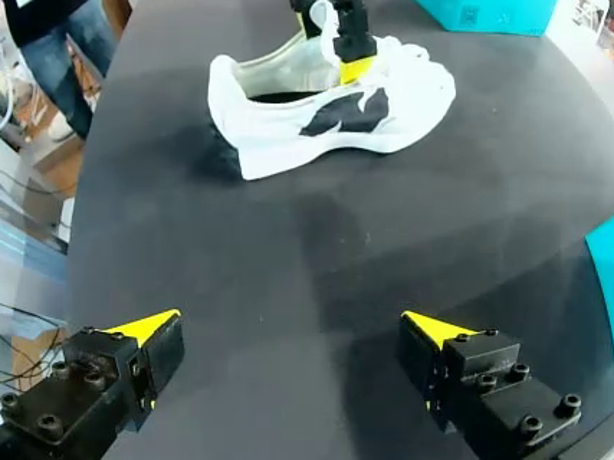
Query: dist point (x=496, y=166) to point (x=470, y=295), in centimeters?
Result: The distance is about 16.5 centimeters.
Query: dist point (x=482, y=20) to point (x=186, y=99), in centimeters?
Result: The distance is about 54.5 centimeters.
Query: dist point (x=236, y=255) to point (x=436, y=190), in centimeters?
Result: The distance is about 22.1 centimeters.
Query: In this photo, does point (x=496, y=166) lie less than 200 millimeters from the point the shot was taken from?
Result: No.
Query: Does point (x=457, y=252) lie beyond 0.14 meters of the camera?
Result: Yes.
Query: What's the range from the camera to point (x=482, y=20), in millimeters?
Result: Around 391 millimeters.
